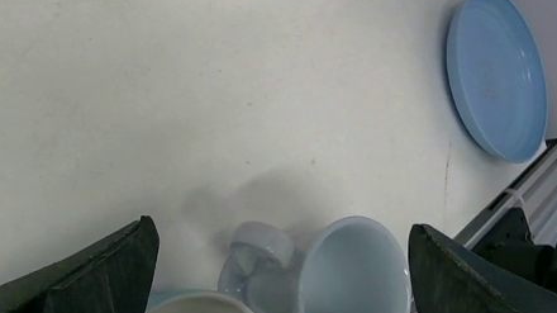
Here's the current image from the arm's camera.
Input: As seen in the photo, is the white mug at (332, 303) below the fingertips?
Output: Yes.
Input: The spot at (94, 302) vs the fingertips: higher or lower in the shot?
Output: Lower.
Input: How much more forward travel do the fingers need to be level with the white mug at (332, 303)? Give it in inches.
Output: ~2.2 inches.
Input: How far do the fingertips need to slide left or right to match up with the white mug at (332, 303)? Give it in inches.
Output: 1.0 inches to the right.
